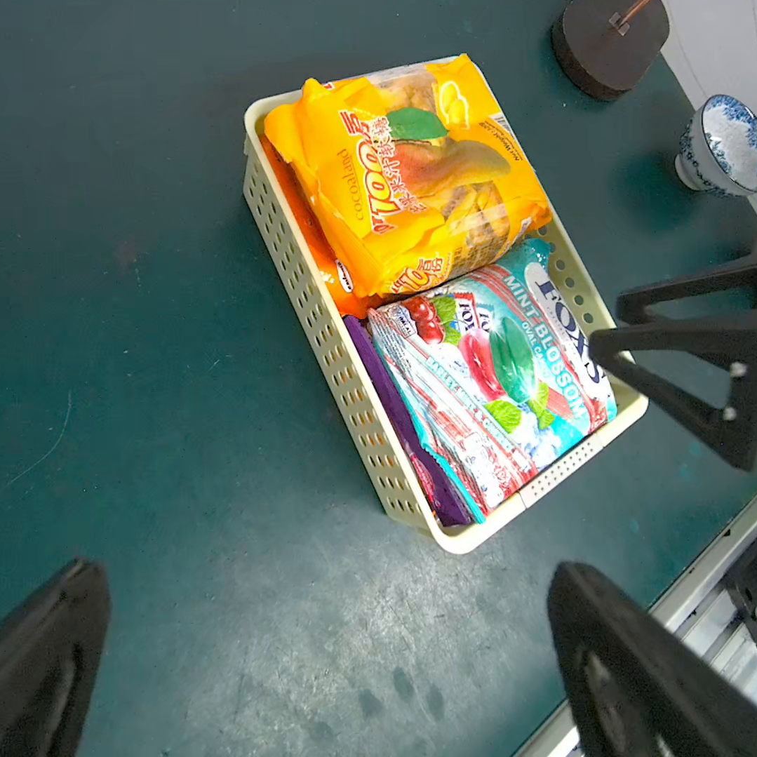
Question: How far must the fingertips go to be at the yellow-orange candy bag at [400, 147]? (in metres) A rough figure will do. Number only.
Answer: 0.25

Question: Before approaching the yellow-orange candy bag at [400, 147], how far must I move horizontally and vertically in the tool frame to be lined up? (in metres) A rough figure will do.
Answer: right by 0.04, up by 0.05

